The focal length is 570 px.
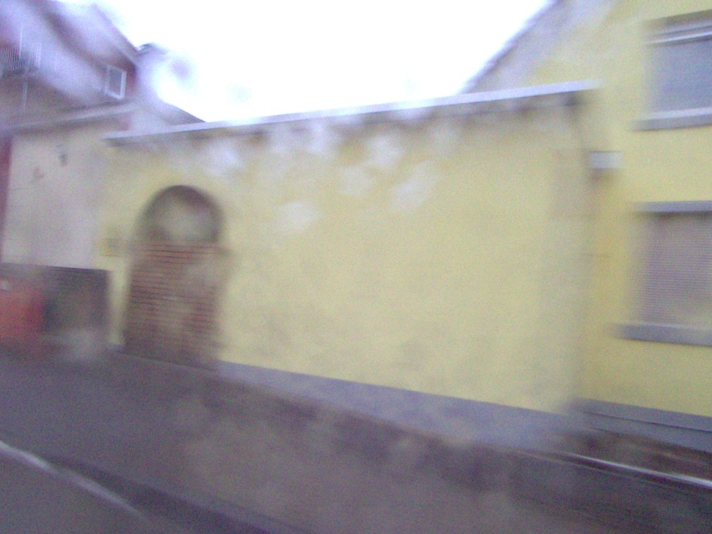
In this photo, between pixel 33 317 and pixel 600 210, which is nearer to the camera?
pixel 600 210

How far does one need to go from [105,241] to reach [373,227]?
16.3 feet

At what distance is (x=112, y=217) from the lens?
952cm

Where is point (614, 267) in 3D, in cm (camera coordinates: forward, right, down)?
(762, 344, 1)

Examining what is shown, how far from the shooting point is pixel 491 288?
256 inches

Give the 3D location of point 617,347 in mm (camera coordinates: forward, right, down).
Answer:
(7477, 3438, 1022)

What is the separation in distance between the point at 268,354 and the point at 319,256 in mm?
1512

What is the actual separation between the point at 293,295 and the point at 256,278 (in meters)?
0.66

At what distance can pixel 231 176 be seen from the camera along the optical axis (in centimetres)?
840

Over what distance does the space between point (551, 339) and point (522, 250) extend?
99 cm

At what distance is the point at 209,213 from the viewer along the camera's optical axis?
11.6 m

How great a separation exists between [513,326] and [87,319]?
6.96 m

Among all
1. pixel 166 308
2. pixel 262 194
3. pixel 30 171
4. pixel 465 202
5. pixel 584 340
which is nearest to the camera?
pixel 465 202

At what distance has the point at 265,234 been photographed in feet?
26.3

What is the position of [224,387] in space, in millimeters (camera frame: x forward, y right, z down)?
(7744, -1815, 1592)

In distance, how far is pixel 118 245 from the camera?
941cm

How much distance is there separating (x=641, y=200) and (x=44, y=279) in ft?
31.4

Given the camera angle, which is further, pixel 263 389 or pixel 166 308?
pixel 166 308

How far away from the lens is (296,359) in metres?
7.58

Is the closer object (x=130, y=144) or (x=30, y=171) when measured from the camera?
(x=130, y=144)

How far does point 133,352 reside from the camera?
29.3 feet

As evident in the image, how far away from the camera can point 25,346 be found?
27.0ft

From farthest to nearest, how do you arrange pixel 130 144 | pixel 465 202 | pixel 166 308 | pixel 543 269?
pixel 130 144 → pixel 166 308 → pixel 465 202 → pixel 543 269
